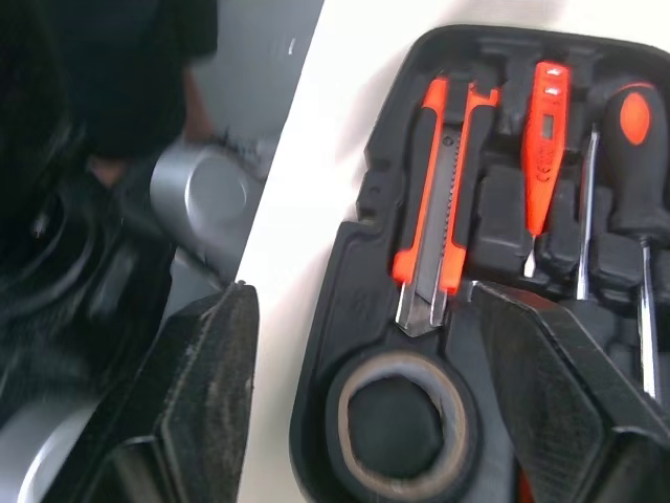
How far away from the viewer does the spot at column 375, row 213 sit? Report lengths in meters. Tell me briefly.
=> The camera is separated from the spot at column 375, row 213 by 0.181 m.
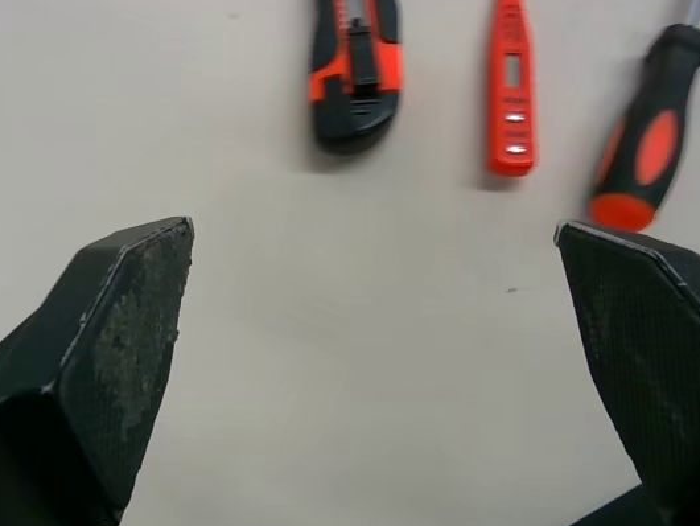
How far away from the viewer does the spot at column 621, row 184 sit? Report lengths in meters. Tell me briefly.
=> The camera is separated from the spot at column 621, row 184 by 0.193 m.
